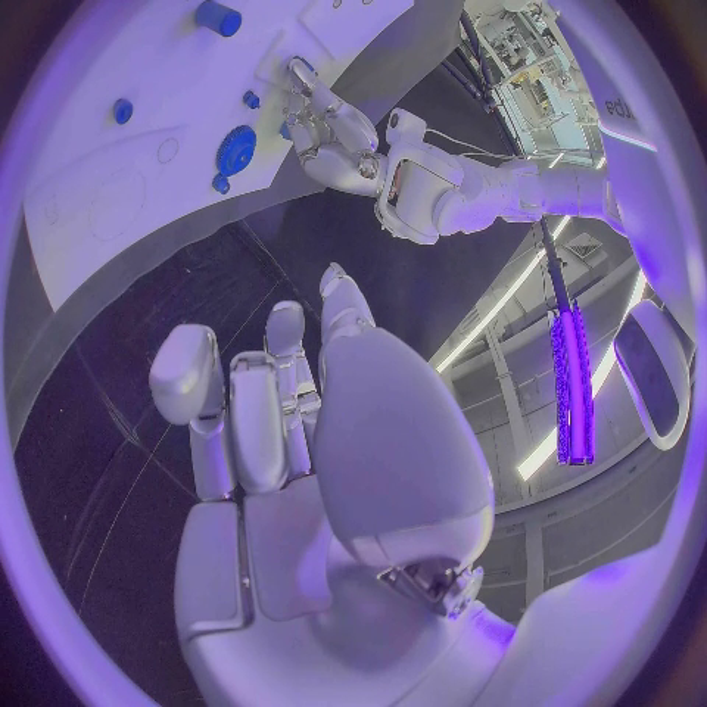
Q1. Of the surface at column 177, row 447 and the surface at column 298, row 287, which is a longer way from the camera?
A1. I think the surface at column 298, row 287.

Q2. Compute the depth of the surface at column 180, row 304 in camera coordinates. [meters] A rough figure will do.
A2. I'd estimate 0.55 meters.

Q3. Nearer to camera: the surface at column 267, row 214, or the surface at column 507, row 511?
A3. The surface at column 267, row 214 is nearer the lens.

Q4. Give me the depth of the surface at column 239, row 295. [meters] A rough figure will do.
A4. Roughly 0.72 meters.

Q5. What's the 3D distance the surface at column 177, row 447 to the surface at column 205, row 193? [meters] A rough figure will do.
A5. Roughly 0.66 meters.

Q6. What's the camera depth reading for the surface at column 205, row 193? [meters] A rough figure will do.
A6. Depth: 0.20 meters.

